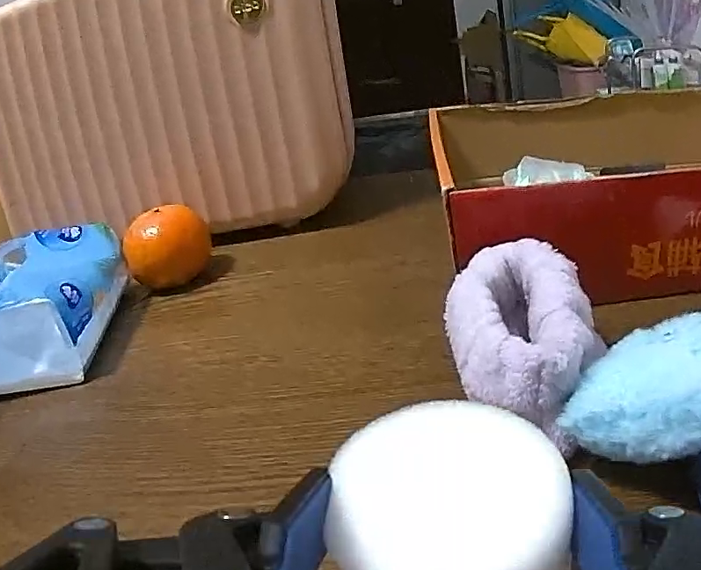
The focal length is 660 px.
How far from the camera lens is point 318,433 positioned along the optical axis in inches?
10.80

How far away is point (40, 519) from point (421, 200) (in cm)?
37.4

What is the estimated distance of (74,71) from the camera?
458 millimetres

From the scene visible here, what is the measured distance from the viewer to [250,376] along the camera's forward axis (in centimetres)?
32.7

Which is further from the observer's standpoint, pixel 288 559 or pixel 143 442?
pixel 143 442

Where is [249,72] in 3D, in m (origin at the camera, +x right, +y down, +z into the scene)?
(-0.075, -0.151, 0.452)

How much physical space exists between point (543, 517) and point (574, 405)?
8.4cm

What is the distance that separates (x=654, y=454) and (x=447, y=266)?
0.771 feet

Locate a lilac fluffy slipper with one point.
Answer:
(519, 326)

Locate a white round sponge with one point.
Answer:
(449, 524)

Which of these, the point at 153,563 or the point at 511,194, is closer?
the point at 153,563

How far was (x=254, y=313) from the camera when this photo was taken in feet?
1.282

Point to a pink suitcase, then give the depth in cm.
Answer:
(158, 80), 45.8 cm

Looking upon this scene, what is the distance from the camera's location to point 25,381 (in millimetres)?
351

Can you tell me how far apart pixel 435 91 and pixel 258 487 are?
471.8 cm

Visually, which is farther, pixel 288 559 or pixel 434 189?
pixel 434 189

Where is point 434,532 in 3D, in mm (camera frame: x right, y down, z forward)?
(16, 49, 124)

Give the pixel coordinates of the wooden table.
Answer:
[246,344]

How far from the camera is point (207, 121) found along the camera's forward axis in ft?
1.538

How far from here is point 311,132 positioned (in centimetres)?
46.9

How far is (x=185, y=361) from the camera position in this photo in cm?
35.4

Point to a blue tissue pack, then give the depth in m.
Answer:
[26, 309], 0.333 m
